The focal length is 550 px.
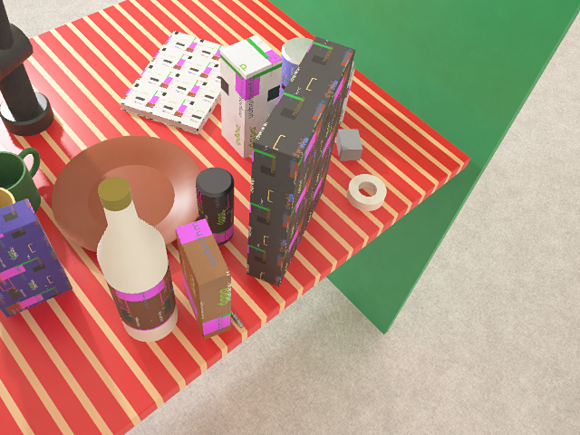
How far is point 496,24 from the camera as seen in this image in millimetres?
909

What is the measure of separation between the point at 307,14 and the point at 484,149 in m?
0.504

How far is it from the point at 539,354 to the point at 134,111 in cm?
150.8

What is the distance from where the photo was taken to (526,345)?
1827 millimetres

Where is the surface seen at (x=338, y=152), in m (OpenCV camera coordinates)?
(0.086, -0.115, 0.989)

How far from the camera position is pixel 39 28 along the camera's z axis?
2.484 meters

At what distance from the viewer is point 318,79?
0.656 m

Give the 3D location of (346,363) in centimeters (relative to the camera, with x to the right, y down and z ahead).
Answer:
(17.7, 45.8, 173.8)

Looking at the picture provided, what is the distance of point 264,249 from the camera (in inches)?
29.94

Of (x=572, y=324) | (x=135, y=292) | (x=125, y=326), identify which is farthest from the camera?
(x=572, y=324)

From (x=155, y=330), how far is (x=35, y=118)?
0.443 meters

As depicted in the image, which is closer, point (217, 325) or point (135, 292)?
point (135, 292)

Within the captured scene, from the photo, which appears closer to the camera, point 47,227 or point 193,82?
point 47,227

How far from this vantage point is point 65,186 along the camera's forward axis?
0.879 meters

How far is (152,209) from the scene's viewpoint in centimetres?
88.3

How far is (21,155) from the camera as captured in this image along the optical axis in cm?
84.0

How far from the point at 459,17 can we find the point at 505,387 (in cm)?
123.8

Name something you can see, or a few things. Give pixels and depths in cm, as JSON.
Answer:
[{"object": "box", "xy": [205, 277], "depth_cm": 64.4}, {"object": "book", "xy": [178, 84], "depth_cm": 102.8}, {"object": "bottle", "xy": [135, 265], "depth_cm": 60.6}, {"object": "mug", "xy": [14, 173], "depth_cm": 86.8}]
